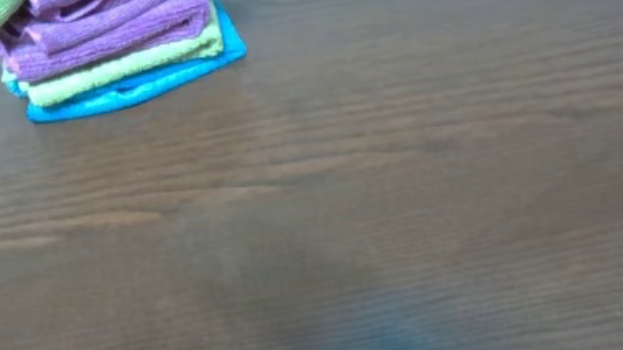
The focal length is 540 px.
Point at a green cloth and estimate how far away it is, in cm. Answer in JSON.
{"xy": [51, 91], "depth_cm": 38.1}
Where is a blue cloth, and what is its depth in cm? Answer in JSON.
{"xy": [150, 82], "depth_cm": 39.9}
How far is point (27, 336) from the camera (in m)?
0.275
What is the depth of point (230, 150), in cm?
34.7
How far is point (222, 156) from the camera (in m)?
0.343
